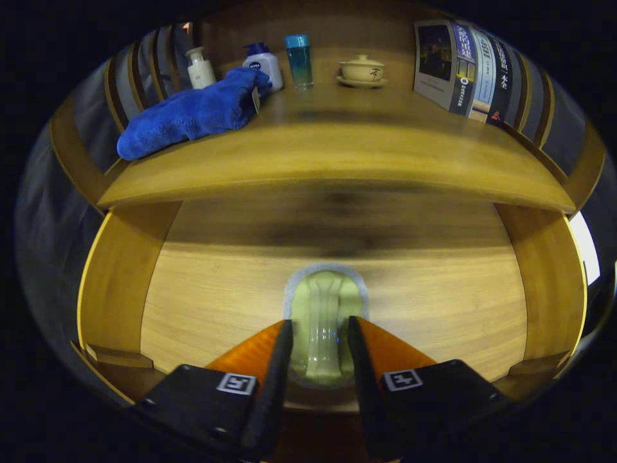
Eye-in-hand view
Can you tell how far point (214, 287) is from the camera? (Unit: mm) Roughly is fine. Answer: 211
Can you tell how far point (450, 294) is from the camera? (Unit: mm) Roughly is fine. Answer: 176
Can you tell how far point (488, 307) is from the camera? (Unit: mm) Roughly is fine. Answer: 156
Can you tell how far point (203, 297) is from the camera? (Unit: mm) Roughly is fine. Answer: 205
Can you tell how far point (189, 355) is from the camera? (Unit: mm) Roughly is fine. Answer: 163
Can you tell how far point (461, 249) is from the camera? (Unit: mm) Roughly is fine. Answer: 203
